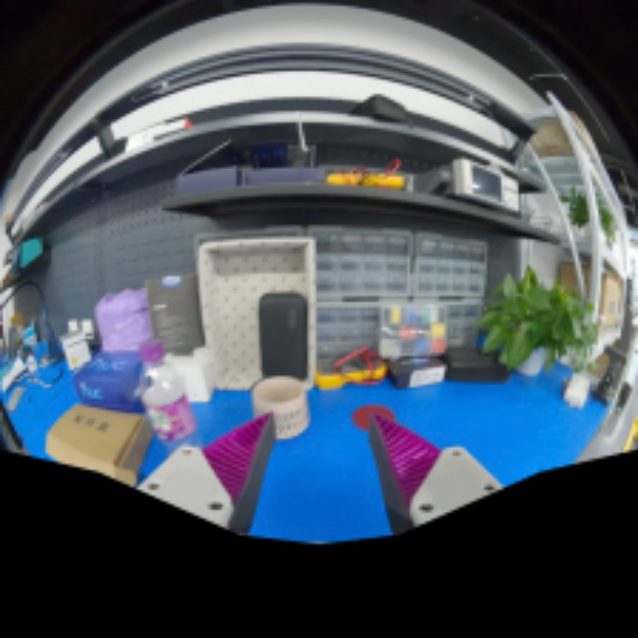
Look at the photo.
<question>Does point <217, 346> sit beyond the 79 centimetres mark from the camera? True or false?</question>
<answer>False</answer>
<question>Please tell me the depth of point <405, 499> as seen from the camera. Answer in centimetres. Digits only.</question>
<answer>7</answer>
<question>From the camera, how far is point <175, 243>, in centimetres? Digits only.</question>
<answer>70</answer>
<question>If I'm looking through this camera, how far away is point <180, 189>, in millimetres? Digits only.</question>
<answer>444</answer>
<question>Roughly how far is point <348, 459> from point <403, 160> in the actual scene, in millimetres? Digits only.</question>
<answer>860</answer>
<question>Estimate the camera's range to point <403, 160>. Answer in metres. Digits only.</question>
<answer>0.68</answer>
